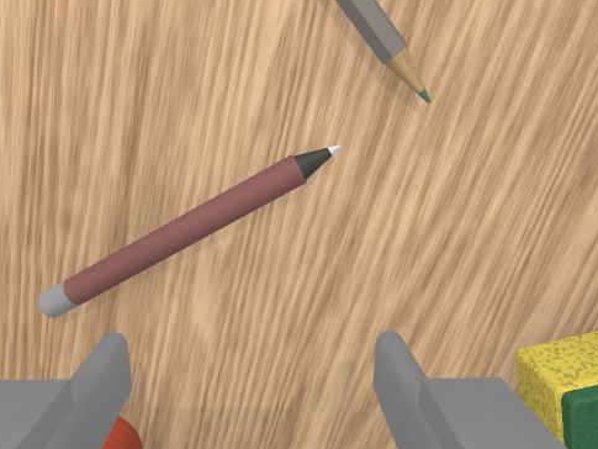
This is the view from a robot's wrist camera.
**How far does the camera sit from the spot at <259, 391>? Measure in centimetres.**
Looks like 16.5 cm.

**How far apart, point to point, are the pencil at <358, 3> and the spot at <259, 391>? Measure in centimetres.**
Close to 15.5 cm.

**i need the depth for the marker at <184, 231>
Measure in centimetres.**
13.0 cm, roughly.

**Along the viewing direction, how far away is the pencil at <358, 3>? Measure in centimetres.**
I'd estimate 11.8 cm.

